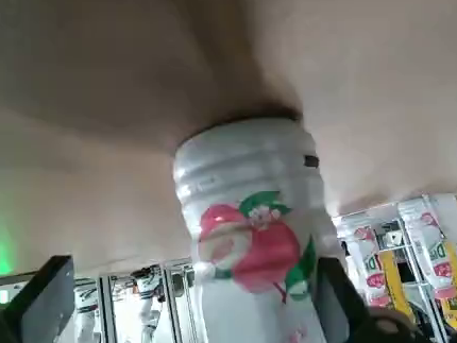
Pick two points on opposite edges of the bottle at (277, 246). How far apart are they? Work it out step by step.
Physical size ~ 5.7 cm
Opposite edges: (194, 261), (335, 236)
Apparent size = sqrt((335 - 194)**2 + (261 - 236)**2) = 143 px
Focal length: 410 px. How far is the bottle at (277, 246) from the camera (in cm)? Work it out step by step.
Distance = focal length * physical size / apparent size = 410 * 5.7 / 143 = 16.3 cm
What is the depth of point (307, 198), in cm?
15.9
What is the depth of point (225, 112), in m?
0.156
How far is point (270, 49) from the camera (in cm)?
11.5
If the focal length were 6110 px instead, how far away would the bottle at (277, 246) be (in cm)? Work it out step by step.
Distance = focal length * physical size / apparent size = 6110 * 5.7 / 143 = 243.5 cm
